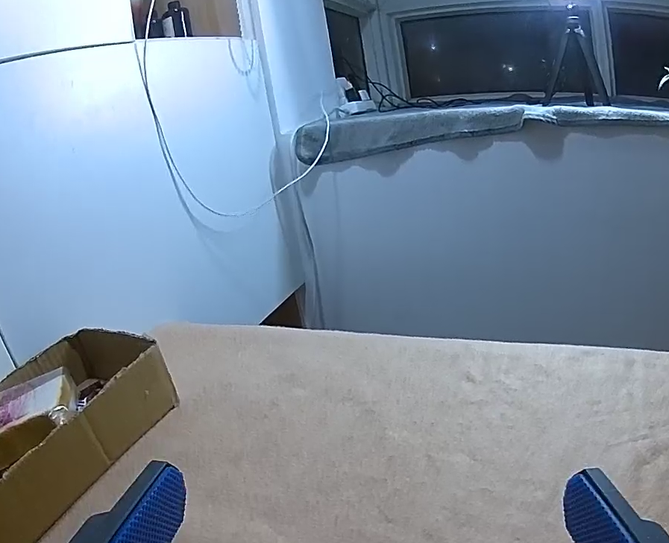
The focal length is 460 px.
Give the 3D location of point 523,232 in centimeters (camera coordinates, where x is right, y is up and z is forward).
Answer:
(32.4, 7.6, 75.2)

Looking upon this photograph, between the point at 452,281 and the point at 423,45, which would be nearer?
the point at 452,281

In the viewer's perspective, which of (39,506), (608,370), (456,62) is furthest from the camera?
(456,62)

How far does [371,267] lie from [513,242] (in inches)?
11.10

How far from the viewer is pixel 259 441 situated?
337 millimetres

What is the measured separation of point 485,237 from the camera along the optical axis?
0.786 metres

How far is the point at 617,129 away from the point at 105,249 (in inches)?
30.59

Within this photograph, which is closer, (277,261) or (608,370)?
(608,370)

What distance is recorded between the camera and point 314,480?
0.946 feet

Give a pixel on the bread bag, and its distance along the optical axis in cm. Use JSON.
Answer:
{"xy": [22, 419], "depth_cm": 30.8}

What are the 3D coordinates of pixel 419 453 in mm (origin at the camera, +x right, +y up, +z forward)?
(58, -124, 294)

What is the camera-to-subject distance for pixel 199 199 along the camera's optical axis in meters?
0.702

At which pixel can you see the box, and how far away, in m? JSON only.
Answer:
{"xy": [71, 456], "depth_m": 0.293}

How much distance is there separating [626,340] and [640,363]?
1.582ft

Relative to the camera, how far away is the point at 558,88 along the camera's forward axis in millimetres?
784

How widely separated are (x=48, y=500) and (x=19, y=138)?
0.380 metres

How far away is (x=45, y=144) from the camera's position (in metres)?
0.449

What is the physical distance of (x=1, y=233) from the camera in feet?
1.317

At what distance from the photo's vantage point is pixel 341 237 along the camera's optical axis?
914mm
